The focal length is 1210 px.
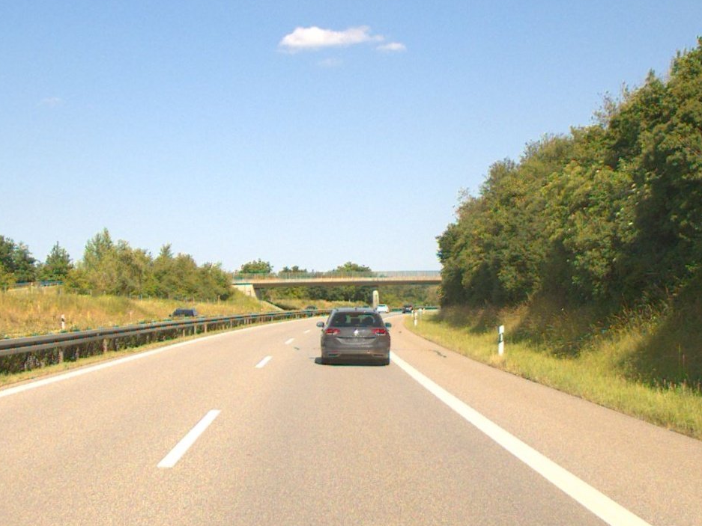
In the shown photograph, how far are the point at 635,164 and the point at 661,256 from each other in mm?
5965

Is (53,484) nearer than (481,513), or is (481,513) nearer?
(481,513)

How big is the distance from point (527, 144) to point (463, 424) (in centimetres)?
6527

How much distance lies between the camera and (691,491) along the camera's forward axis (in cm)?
1025

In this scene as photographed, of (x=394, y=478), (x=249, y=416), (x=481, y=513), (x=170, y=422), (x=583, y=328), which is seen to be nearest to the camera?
(x=481, y=513)

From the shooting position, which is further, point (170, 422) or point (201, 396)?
point (201, 396)

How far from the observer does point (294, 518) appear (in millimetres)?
8491

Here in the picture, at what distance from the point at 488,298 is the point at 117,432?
6345cm

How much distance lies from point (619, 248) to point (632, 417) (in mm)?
23474

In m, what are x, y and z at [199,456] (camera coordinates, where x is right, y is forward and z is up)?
(-1.50, 11.93, -1.83)

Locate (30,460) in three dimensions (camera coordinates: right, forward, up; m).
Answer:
(-3.04, 11.35, -1.78)

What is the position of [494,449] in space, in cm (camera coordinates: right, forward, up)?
(155, 1308, -193)

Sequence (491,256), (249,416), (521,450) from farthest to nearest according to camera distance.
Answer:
(491,256) > (249,416) > (521,450)

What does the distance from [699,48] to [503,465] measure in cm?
3333

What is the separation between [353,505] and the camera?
920 cm

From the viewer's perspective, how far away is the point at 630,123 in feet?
146

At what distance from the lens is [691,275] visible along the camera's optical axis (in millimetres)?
30794

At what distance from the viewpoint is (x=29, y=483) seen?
9956 millimetres

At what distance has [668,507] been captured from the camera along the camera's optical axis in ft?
30.8

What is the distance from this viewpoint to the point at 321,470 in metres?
11.1

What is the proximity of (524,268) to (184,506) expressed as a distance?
5247 centimetres

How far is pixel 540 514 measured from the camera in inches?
355

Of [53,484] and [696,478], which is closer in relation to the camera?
[53,484]
